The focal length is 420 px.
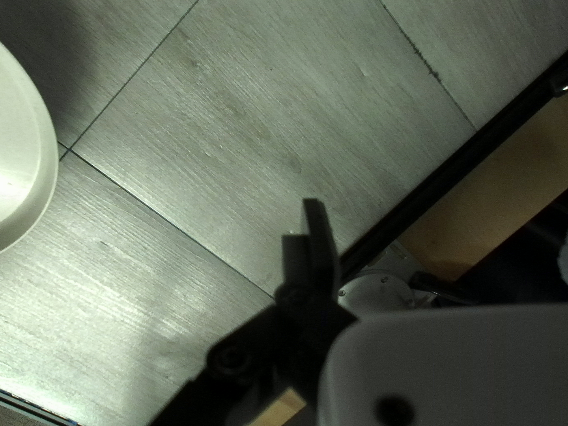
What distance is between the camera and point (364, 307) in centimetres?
50.2

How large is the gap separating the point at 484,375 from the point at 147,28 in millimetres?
390

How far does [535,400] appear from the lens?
0.224 ft

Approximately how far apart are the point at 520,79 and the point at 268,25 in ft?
0.927

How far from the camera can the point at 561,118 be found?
0.502m

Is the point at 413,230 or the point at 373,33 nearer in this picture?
the point at 373,33

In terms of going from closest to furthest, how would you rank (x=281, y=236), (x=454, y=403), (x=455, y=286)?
(x=454, y=403) < (x=281, y=236) < (x=455, y=286)

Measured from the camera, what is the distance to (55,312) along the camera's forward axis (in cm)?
48.1

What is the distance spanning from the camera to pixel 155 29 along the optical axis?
1.231 feet

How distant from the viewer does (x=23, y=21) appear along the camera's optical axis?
35.3 centimetres

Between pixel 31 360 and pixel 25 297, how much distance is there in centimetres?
9.3

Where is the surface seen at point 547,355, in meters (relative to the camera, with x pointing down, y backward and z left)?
(0.025, -0.075, -0.046)

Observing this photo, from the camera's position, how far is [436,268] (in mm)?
562

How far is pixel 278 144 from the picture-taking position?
445 millimetres

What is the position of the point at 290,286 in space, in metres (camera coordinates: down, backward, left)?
(0.019, -0.112, -0.002)

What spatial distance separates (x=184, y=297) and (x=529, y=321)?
463mm

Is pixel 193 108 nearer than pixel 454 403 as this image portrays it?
No

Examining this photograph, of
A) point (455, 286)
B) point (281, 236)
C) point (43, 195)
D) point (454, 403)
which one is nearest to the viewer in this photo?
point (454, 403)

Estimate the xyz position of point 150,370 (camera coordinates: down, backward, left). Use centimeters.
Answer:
(20.4, -54.6, 17.2)

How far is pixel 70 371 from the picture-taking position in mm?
523

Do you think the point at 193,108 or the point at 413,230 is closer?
the point at 193,108

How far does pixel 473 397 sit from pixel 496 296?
77.9 cm
